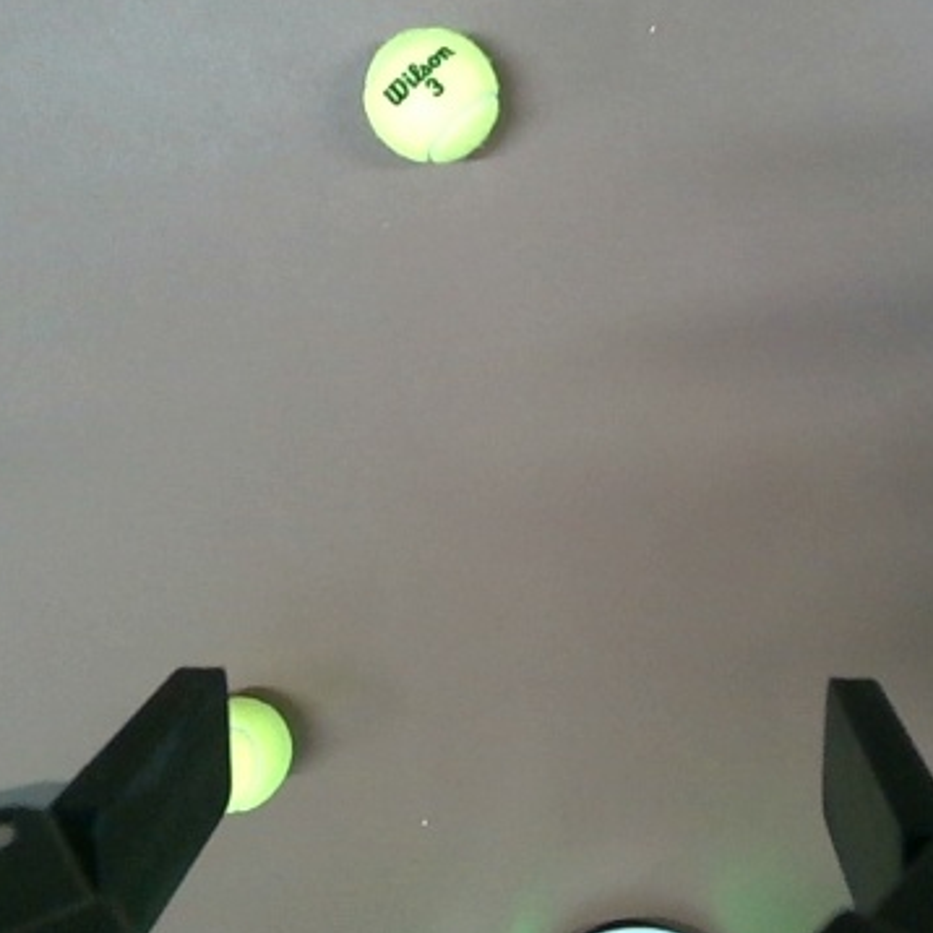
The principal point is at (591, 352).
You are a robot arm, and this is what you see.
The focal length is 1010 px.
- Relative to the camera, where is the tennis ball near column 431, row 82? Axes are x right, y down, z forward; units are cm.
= (-7.9, -13.3, 49.5)
